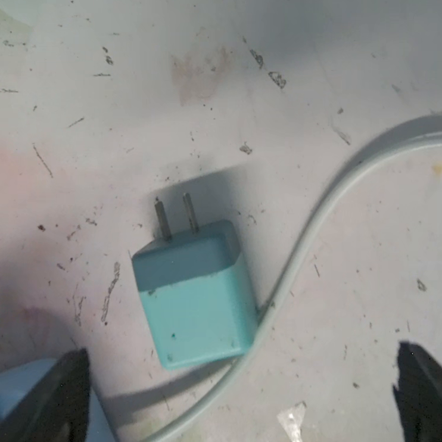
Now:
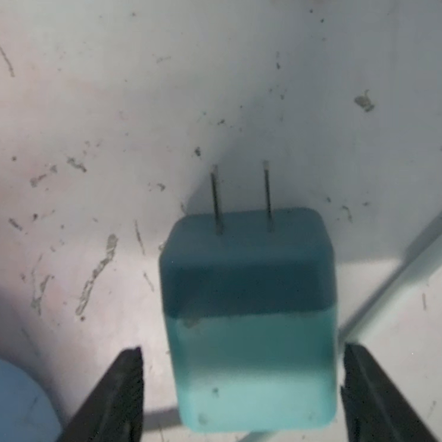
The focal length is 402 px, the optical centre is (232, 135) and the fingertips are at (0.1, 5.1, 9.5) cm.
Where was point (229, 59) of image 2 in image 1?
[165, 142]
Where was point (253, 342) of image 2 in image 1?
[188, 297]
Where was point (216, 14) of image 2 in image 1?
[154, 119]
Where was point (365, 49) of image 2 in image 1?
[238, 118]
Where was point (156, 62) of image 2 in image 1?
[126, 152]
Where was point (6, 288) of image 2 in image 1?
[59, 310]
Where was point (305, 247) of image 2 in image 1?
[213, 234]
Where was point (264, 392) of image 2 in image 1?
[202, 331]
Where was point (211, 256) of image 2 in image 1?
[159, 251]
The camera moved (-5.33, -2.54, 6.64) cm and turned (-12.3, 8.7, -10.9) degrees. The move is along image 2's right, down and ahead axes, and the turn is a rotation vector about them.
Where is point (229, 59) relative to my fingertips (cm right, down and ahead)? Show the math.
Same point in image 1: (165, 142)
Lens distortion: small
Without the rotation = (165, 142) rotated by (12.3, -8.7, 10.9) degrees = (106, 34)
Parallax in x = 106 − 229 = -123 px
Pixels from centre = 106 − 232 = -126 px
Depth = (focal length × move right − pixels from centre × move ahead) / parallax = (402 × (-5.33) − (-126) × 6.64) / (-123) = (-2142.66 − (-836.64)) / (-123) = -1306.02 / (-123) = 10.6 cm
Right of the camera = (x − centre x) × depth / focal length = (229 − 232) × 10.6 / 402 = -0.1 cm
Down from the camera = (y − centre y) × depth / focal length = (59 − 135) × 10.6 / 402 = -2.0 cm
Offset = (right, down, depth) − fingertips = (-0.1, -2.0, 10.6) − (0.1, 5.1, 9.5) = (-0.2, -7.1, 1.1) cm
Is that point where the fingertips would close? no
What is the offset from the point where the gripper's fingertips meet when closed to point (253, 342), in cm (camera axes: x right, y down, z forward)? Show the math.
Same point in image 1: (188, 297)
Lens distortion: small
Without the rotation = (188, 297) rotated by (12.3, -8.7, 10.9) degrees = (108, 191)
Parallax in y = 191 − 342 = -151 px
Pixels from centre = 191 − 135 = 56 px
Depth = (focal length × move down − pixels from centre × move ahead) / parallax = (402 × (-2.54) − 56 × 6.64) / (-151) = (-1021.08 − 371.84) / (-151) = -1392.92 / (-151) = 9.2 cm
Right of the camera ≈ 0.5 cm
Down from the camera ≈ 4.4 cm
Offset = (right, down, depth) − fingertips = (0.5, 4.4, 9.2) − (0.1, 5.1, 9.5) = (0.4, -0.7, -0.3) cm
Is that point where the fingertips would close? yes
